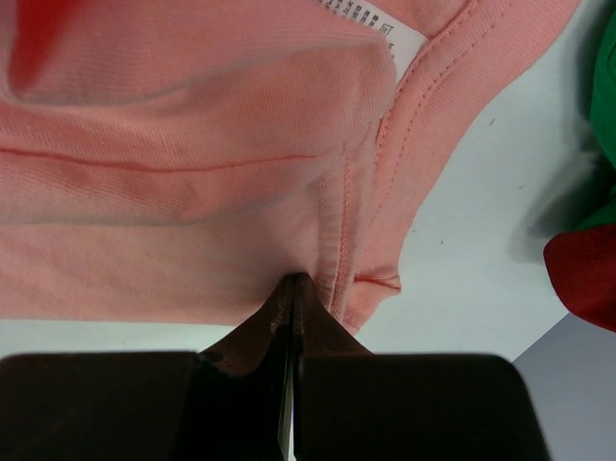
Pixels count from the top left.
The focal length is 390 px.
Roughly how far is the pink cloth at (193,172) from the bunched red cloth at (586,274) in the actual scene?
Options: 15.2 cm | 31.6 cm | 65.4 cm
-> 15.2 cm
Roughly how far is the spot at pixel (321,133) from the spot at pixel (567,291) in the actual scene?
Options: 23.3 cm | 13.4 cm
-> 13.4 cm
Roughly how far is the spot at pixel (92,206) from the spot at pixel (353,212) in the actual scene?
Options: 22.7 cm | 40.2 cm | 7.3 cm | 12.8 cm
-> 7.3 cm
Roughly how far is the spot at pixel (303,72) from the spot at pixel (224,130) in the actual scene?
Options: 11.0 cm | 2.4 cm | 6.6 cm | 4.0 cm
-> 2.4 cm
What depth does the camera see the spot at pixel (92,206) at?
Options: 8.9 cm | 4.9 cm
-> 8.9 cm
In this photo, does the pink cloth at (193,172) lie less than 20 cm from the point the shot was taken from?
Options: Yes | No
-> Yes
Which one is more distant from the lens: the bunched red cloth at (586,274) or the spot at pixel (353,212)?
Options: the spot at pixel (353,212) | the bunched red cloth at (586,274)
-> the bunched red cloth at (586,274)
